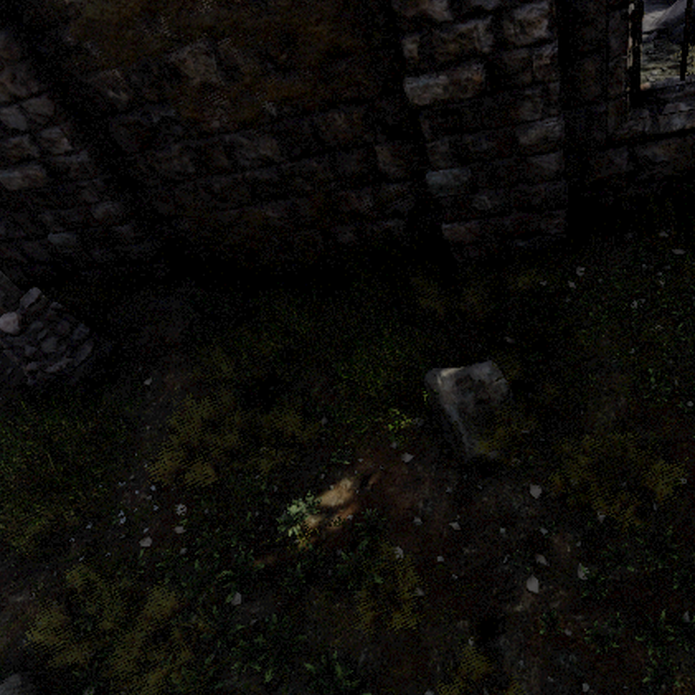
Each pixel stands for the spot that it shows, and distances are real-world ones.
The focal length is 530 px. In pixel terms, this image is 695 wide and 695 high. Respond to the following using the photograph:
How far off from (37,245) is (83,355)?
271cm

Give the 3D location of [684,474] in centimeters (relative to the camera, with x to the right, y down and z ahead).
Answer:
(260, 97, 394)

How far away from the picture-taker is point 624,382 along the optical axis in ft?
14.6

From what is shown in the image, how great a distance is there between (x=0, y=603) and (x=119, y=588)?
1.30 m

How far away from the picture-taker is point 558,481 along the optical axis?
14.2 feet

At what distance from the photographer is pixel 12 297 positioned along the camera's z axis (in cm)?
611

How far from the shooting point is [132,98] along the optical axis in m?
5.92

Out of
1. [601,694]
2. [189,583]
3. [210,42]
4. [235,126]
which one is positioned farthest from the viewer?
[235,126]

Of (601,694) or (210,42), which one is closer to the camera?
(601,694)

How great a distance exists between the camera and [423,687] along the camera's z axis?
12.9 feet

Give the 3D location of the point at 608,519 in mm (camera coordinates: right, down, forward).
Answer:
(2072, 1342, 4105)

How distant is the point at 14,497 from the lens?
5.68 m

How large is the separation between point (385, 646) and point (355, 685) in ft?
1.23

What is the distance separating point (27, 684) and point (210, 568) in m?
1.62

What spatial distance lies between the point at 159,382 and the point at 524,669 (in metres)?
4.65

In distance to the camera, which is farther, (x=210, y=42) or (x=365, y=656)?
(x=210, y=42)

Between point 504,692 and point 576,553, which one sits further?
point 576,553

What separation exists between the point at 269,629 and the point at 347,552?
83 cm

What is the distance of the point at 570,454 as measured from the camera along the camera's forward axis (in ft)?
14.4

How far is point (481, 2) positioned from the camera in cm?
407

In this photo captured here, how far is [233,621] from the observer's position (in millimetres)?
4552

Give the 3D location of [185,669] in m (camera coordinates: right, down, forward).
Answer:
(-1.21, 2.44, 4.30)

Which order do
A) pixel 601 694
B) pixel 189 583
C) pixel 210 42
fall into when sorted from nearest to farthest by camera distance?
pixel 601 694 → pixel 189 583 → pixel 210 42
